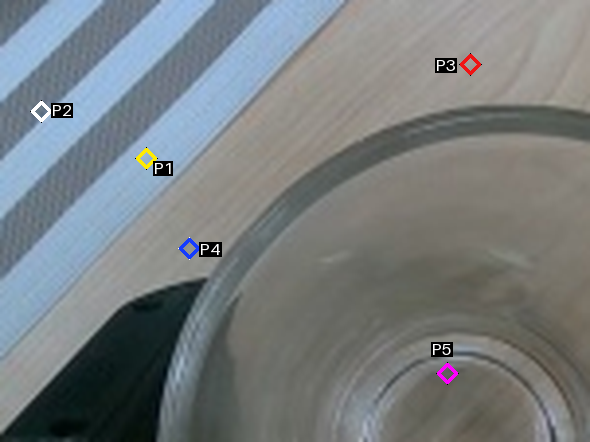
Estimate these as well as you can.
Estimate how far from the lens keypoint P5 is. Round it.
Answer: 0.17 m
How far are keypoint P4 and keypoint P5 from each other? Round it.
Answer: 0.08 m
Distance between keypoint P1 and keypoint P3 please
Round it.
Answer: 0.09 m
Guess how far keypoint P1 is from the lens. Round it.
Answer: 0.22 m
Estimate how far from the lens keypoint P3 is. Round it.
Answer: 0.22 m
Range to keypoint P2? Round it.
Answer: 0.23 m
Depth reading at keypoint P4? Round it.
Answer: 0.22 m
